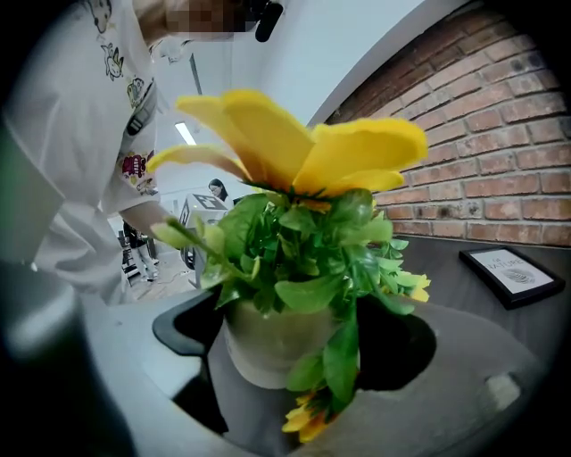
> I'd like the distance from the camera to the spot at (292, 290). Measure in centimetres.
It's about 6.1 cm away.
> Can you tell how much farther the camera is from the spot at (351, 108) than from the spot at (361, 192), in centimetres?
43.3 cm farther.
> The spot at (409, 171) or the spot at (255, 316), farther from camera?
The spot at (409, 171) is the more distant one.
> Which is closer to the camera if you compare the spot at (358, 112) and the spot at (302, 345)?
The nearer one is the spot at (302, 345).
